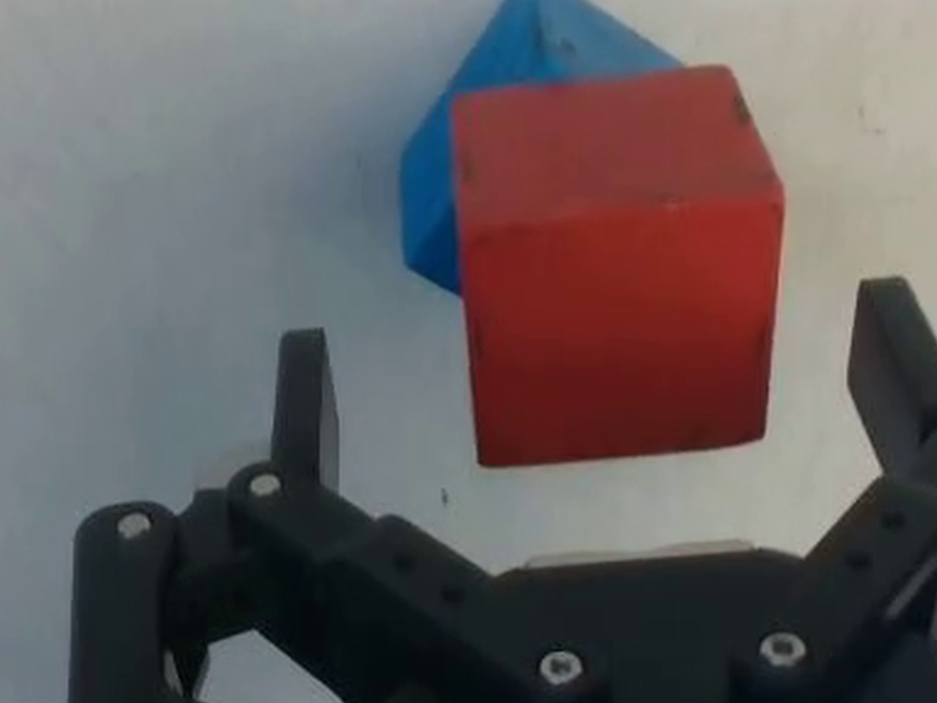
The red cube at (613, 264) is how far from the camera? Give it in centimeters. 22.4
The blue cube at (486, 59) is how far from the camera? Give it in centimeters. 29.5
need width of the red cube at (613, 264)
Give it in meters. 0.048
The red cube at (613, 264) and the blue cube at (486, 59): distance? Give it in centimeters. 9.0
